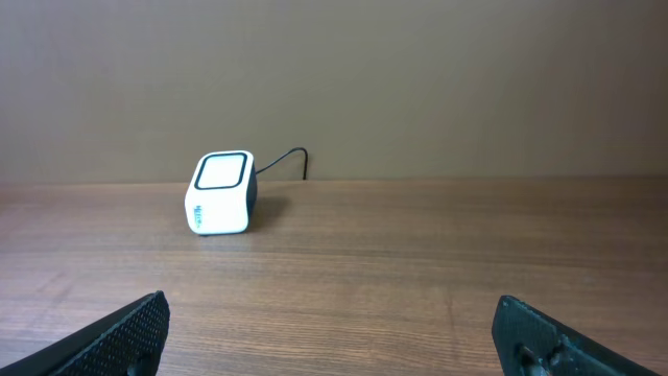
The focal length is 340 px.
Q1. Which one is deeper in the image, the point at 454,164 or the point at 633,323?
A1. The point at 454,164.

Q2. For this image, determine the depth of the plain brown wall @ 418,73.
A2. 0.539 m.

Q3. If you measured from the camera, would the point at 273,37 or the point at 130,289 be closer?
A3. The point at 130,289.

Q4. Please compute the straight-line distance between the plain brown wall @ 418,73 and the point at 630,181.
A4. 0.393 m.

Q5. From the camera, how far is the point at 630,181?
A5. 0.551 m.

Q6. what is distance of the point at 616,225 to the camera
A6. 0.444 m.

